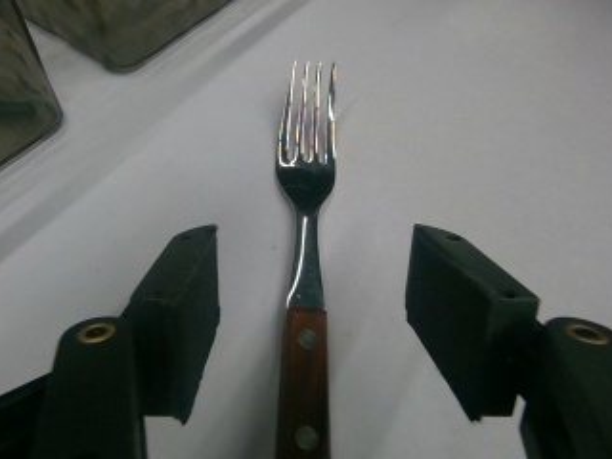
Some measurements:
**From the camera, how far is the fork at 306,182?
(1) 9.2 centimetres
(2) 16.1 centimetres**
(2) 16.1 centimetres

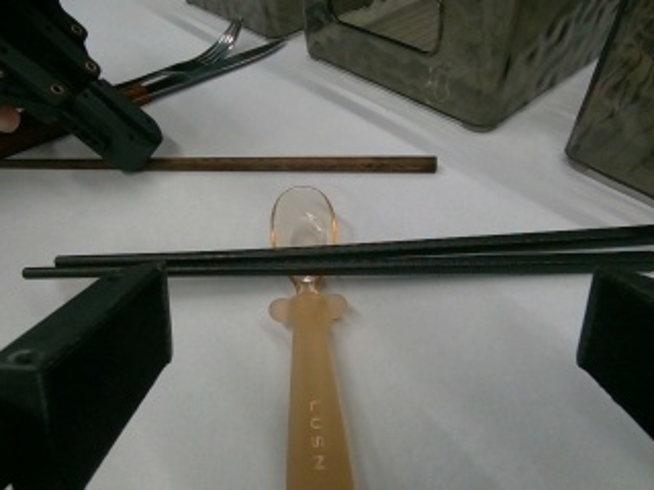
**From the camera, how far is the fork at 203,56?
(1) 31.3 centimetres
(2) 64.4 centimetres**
(1) 31.3 centimetres

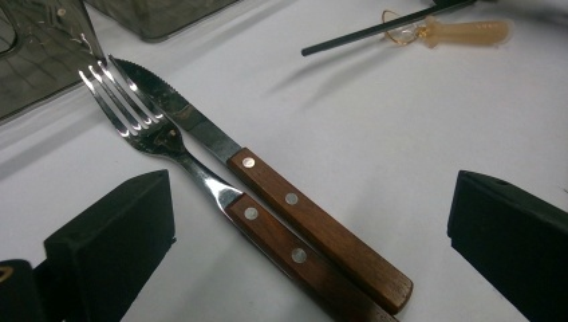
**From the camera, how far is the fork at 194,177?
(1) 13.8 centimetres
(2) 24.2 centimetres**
(1) 13.8 centimetres

